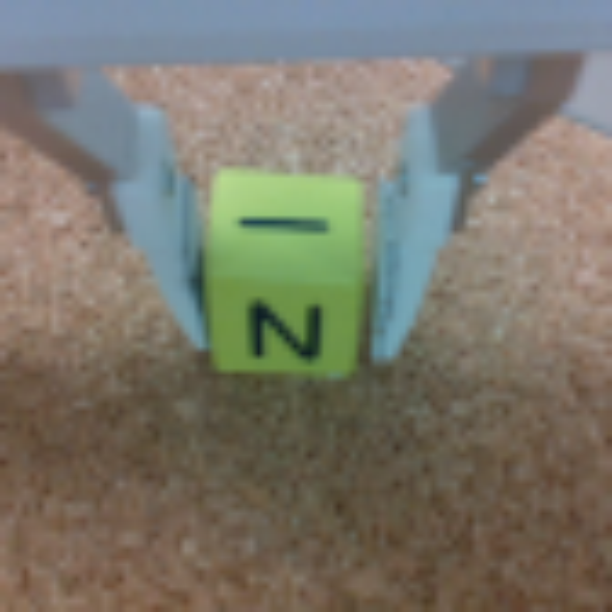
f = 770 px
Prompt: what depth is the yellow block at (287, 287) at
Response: ~159mm.

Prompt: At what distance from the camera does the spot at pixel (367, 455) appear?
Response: ~172mm.

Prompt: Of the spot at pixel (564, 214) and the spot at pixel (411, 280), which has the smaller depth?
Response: The spot at pixel (411, 280).

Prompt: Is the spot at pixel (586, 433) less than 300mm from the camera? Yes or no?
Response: Yes.

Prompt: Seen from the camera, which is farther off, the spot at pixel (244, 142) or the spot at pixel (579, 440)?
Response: The spot at pixel (244, 142).

